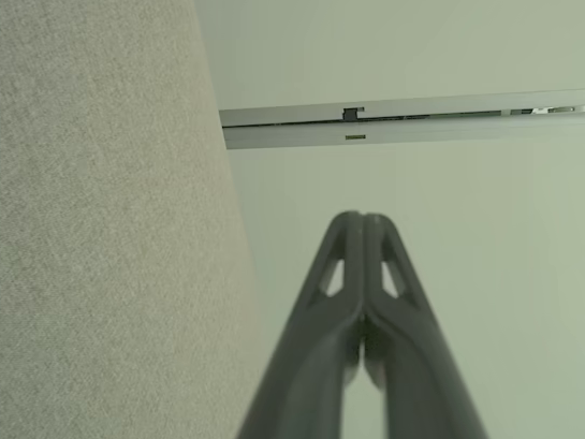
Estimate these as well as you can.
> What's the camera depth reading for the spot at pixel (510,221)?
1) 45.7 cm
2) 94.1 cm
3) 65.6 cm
2) 94.1 cm
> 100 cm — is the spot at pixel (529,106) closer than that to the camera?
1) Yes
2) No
1) Yes
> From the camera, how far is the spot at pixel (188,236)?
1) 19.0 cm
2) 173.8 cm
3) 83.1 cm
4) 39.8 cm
4) 39.8 cm
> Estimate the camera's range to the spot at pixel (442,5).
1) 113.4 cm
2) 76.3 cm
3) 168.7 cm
2) 76.3 cm
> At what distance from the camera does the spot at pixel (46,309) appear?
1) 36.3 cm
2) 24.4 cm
2) 24.4 cm
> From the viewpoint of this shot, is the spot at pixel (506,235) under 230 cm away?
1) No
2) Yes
2) Yes
